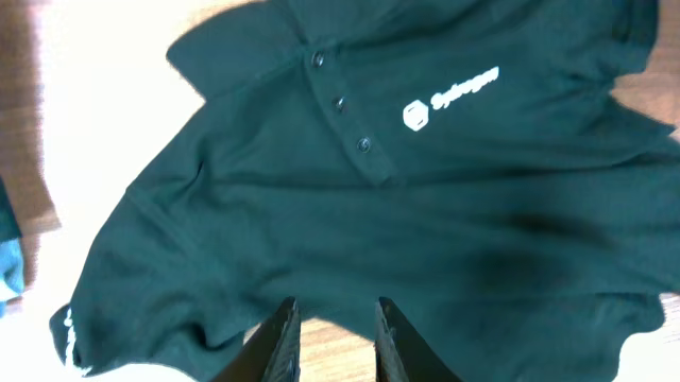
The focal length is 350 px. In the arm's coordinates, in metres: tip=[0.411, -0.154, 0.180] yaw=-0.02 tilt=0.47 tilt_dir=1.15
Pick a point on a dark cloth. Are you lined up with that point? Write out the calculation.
Dark cloth: at (485, 211)
Spot straight below the gripper: (294, 228)
Error right in the picture ≈ 0.171 m
Error up in the picture ≈ 0.011 m
Picture right, in the arm's axes = (cos(yaw), sin(yaw)) = (cos(-0.02), sin(-0.02)) = (1.000, -0.020)
Picture up, in the arm's axes = (-sin(yaw), cos(yaw)) = (0.020, 1.000)
Move = error right * picture right + error up * picture up = 0.171 * (1.000, -0.020) + 0.011 * (0.020, 1.000) = (0.171, 0.008) m
New position = tip + move = (0.411, -0.154) + (0.171, 0.008) = (0.582, -0.146) m
Distance to move = sqrt(0.171^2 + 0.008^2) = 0.171 m
Lined up (within 0.02 m)? 0.171 >= 0.02, so no
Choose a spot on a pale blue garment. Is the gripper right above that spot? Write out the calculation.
Pale blue garment: at (15, 258)
Spot straight below the gripper: (294, 228)
Error right in the picture ≈ -0.194 m
Error up in the picture ≈ -0.018 m
Picture right, in the arm's axes = (cos(yaw), sin(yaw)) = (cos(-0.02), sin(-0.02)) = (1.000, -0.020)
Picture up, in the arm's axes = (-sin(yaw), cos(yaw)) = (0.020, 1.000)
Move = error right * picture right + error up * picture up = -0.194 * (1.000, -0.020) + (-0.018) * (0.020, 1.000) = (-0.194, -0.014) m
New position = tip + move = (0.411, -0.154) + (-0.194, -0.014) = (0.217, -0.168) m
Distance to move = sqrt((-0.194)^2 + (-0.014)^2) = 0.195 m
Lined up (within 0.02 m)? 0.195 >= 0.02, so no
